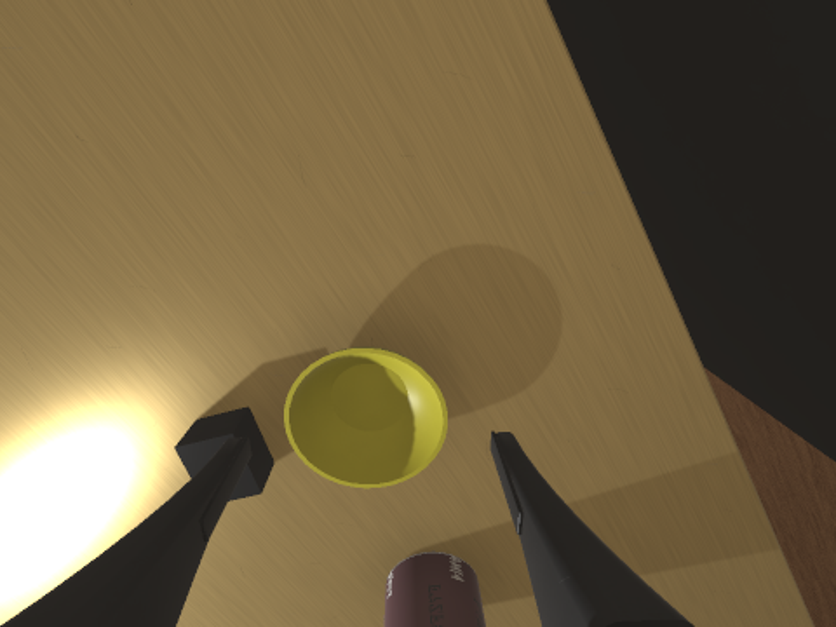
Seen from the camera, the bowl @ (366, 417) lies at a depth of 29.8 centimeters.
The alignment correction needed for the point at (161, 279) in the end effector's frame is 13.6 centimeters to the left and 1.2 centimeters up.
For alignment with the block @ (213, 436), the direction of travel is left.
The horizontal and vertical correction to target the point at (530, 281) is 8.9 centimeters to the right and 1.1 centimeters up.
